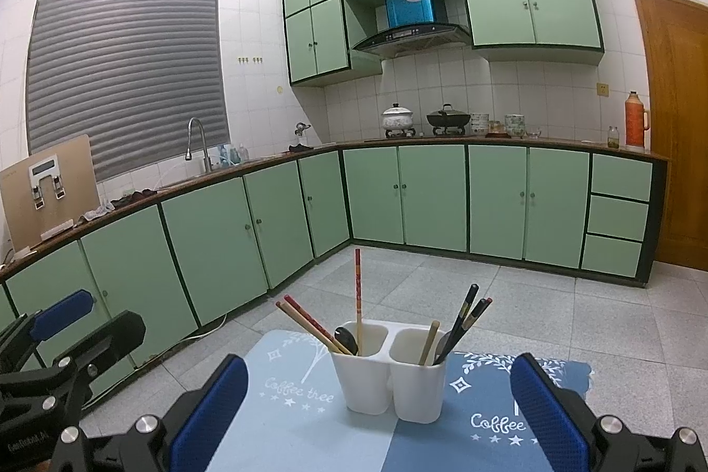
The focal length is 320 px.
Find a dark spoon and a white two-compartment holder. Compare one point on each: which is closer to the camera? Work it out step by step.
Dark spoon: at (342, 333), depth ~ 43.2 cm
White two-compartment holder: at (385, 374), depth ~ 38.7 cm
Compare the depths: 38.7 < 43.2
Closer: white two-compartment holder
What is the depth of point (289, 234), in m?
1.92
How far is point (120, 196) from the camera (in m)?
1.40
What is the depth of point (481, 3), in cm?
132.5
